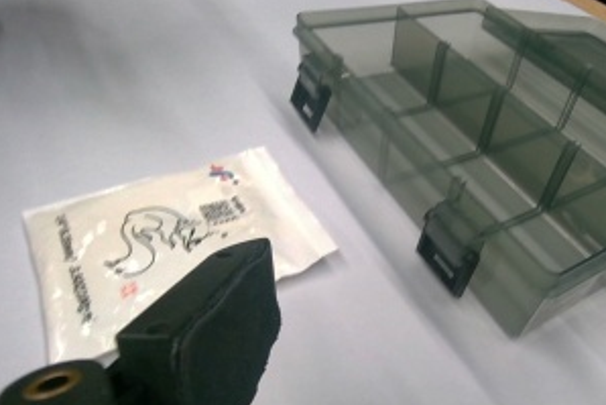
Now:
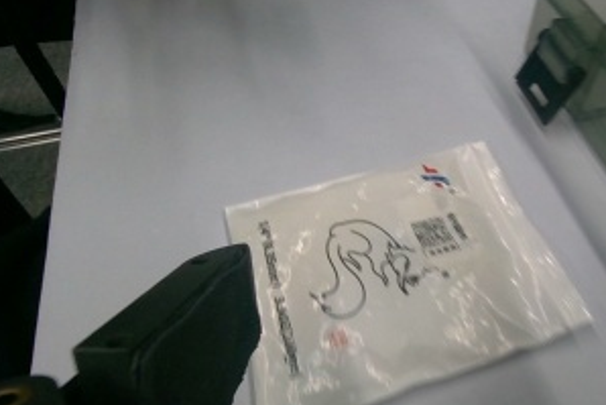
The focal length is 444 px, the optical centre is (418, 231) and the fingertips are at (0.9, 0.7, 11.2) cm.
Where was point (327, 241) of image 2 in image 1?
[123, 224]
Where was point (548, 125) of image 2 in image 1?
[316, 132]
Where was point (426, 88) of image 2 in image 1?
[216, 112]
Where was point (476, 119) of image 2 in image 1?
[258, 130]
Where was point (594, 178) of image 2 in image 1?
[354, 165]
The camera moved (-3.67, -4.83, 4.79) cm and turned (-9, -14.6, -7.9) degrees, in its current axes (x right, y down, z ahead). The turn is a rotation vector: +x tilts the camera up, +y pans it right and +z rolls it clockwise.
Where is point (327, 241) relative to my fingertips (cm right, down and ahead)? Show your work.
In image 1: (123, 224)
Lens distortion: small
Corrected for the turn = (123, 224) rotated by (9, 14.6, 7.9) degrees = (269, 129)
Shift in y = 129 - 241 = -112 px
Pixels from centre = 129 - 231 = -102 px
Depth = (focal length × move down - pixels from centre × move ahead) / shift = (444 × (-4.83) - (-102) × 4.79) / (-112) = (-2144.52 - (-488.58)) / (-112) = -1655.94 / (-112) = 14.8 cm
Right of the camera = (x - centre x) × depth / focal length = (327 - 418) × 14.8 / 444 = -3.0 cm
Down from the camera = (y - centre y) × depth / focal length = (241 - 231) × 14.8 / 444 = 0.3 cm
From the fingertips = (right, down, depth) - fingertips = (-3.0, 0.3, 14.8) - (0.9, 0.7, 11.2) = (-3.9, -0.4, 3.6) cm
Is that point where the fingertips would close? no
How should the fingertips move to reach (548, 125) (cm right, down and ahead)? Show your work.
In image 1: (316, 132)
Lens distortion: small
Corrected for the turn = (316, 132) rotated by (9, 14.6, 7.9) degrees = (448, 53)
Shift in x = 448 - 548 = -100 px
Pixels from centre = 448 - 418 = 30 px
Depth = (focal length × move right - pixels from centre × move ahead) / shift = (444 × (-3.67) - 30 × 4.79) / (-100) = (-1629.48 - 143.7) / (-100) = -1773.18 / (-100) = 17.7 cm
Right of the camera = (x - centre x) × depth / focal length = (548 - 418) × 17.7 / 444 = 5.2 cm
Down from the camera = (y - centre y) × depth / focal length = (125 - 231) × 17.7 / 444 = -4.2 cm
From the fingertips = (right, down, depth) - fingertips = (5.2, -4.2, 17.7) - (0.9, 0.7, 11.2) = (4.3, -4.9, 6.5) cm
Is that point where the fingertips would close? no
